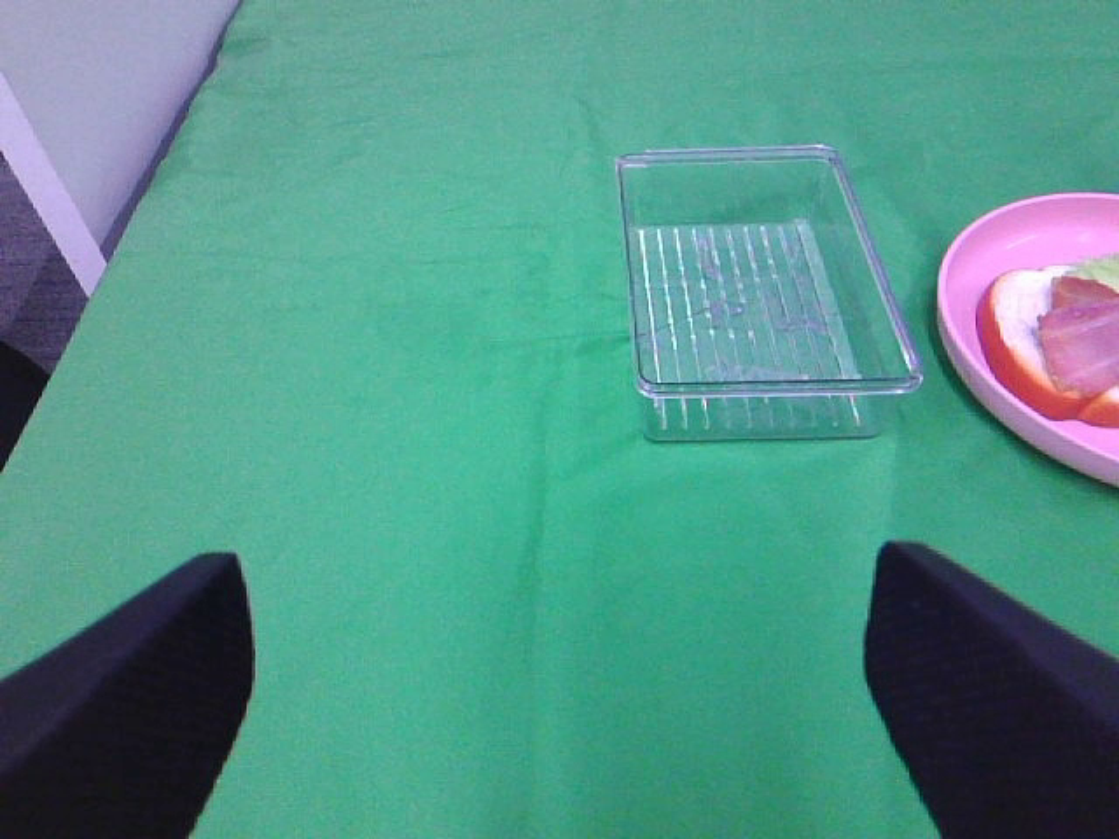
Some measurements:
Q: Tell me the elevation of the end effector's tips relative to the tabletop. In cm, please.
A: To bring its tips level with the tabletop, the hand must descend 24.5 cm.
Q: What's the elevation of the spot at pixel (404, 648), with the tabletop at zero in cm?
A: The spot at pixel (404, 648) is 0.0 cm above the tabletop.
